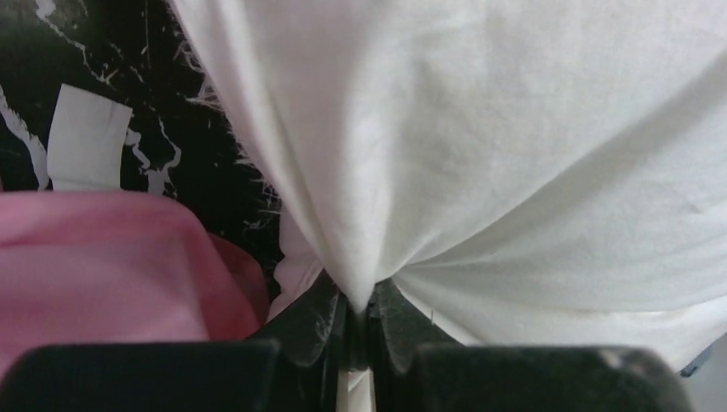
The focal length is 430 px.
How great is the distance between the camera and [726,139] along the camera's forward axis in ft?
0.586

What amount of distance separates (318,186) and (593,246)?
122mm

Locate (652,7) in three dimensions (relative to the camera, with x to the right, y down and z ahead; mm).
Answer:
(107, -74, 158)

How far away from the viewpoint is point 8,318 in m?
0.127

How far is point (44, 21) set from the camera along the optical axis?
0.173 meters

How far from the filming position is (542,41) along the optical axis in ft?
0.505

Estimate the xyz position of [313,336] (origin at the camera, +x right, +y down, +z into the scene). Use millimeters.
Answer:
(-9, 23, 77)

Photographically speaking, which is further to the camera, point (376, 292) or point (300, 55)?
point (300, 55)

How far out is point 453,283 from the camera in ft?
0.567

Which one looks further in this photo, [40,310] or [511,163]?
[511,163]

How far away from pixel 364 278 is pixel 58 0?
171 millimetres

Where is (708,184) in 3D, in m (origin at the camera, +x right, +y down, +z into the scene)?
(0.149, -0.009, 0.184)

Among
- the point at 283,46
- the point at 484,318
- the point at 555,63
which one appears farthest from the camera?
the point at 484,318

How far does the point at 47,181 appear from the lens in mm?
190

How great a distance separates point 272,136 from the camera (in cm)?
12.2

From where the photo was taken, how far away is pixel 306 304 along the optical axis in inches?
3.77

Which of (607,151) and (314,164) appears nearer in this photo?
(314,164)

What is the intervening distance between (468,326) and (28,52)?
21.1 cm

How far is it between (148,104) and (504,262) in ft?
0.577

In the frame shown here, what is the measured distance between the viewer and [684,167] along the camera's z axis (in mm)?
179

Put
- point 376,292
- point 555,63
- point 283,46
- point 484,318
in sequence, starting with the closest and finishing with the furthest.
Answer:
point 376,292, point 283,46, point 555,63, point 484,318

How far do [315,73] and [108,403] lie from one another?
0.111 metres

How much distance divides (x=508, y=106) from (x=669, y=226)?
93 mm
